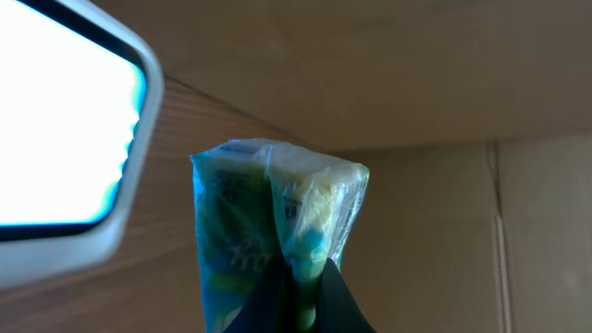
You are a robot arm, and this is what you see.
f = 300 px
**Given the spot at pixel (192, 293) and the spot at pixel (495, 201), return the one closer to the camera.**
the spot at pixel (192, 293)

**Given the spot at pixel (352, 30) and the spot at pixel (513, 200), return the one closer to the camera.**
the spot at pixel (352, 30)

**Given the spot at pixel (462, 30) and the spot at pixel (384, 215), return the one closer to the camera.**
the spot at pixel (462, 30)

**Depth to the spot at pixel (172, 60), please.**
9.8 inches

